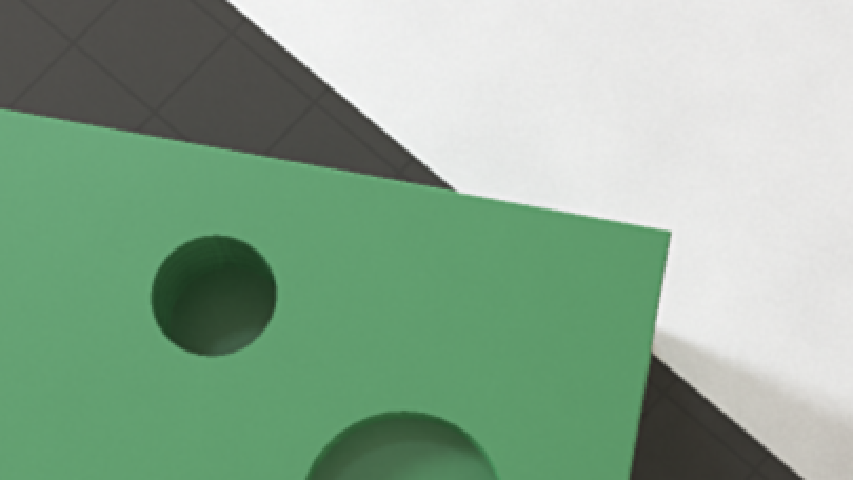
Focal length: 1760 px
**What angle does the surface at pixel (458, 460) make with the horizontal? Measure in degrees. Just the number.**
0

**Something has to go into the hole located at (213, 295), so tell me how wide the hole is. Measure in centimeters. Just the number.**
2

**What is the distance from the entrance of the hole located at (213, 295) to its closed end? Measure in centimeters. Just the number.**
2

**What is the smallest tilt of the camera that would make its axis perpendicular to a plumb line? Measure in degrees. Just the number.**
72

